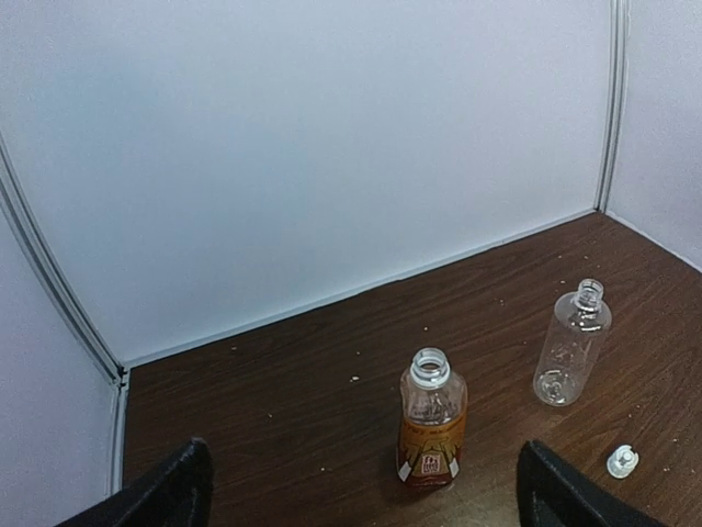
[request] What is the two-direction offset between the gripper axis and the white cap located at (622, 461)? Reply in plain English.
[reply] Go 29.2cm to the right and 23.1cm down.
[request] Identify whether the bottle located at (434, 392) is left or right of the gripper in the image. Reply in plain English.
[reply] Right, I think.
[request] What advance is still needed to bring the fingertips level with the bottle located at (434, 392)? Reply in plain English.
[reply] 15.3cm.
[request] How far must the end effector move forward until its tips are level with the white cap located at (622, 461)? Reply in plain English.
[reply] About 13.3cm, forward only.
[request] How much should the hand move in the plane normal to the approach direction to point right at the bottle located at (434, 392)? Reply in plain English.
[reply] Move 5.6cm to the right and 11.3cm down.
